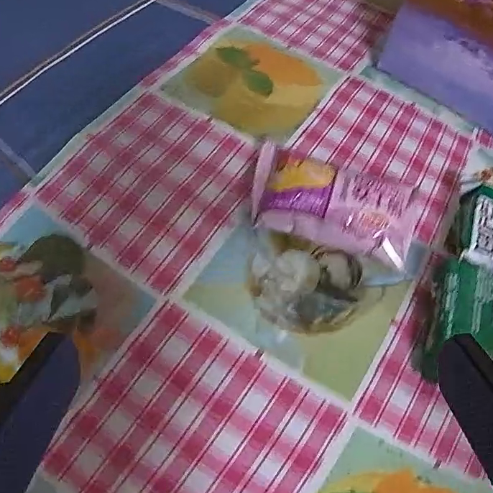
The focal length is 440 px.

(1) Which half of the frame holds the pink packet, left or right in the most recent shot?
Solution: Right.
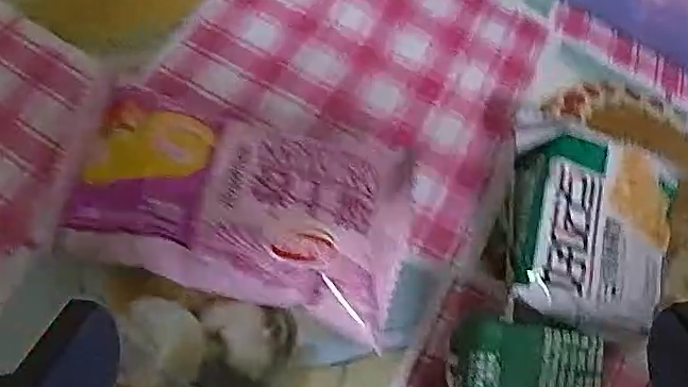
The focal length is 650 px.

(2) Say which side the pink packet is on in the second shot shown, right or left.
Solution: Left.
